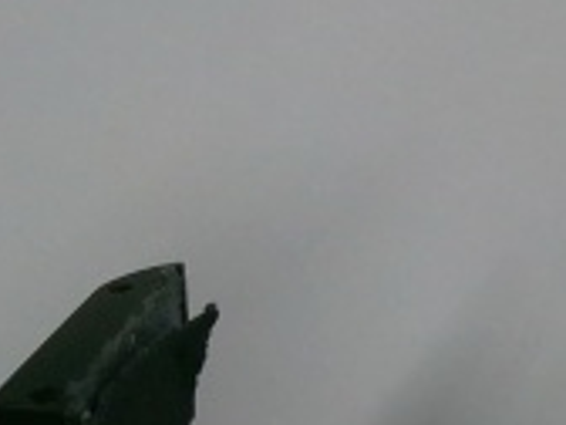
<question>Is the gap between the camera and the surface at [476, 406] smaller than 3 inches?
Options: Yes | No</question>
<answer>No</answer>
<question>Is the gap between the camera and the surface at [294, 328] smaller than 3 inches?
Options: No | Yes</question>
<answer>No</answer>
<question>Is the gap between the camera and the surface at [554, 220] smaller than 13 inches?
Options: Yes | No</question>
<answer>Yes</answer>
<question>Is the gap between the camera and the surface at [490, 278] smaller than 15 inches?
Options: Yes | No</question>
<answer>Yes</answer>
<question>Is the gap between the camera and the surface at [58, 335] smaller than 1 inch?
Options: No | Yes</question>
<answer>No</answer>
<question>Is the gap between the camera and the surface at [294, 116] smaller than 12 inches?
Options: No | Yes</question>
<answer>Yes</answer>
